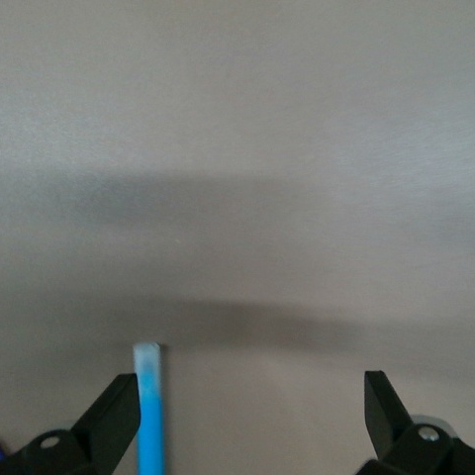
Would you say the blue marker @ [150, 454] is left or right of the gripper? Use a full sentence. Measured against the claw, the blue marker @ [150, 454] lies left.
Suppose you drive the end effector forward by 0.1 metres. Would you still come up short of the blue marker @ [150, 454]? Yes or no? No.
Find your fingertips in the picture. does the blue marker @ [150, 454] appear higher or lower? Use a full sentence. The blue marker @ [150, 454] is lower in the picture.
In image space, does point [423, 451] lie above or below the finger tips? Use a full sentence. Point [423, 451] appears below the finger tips in the image.
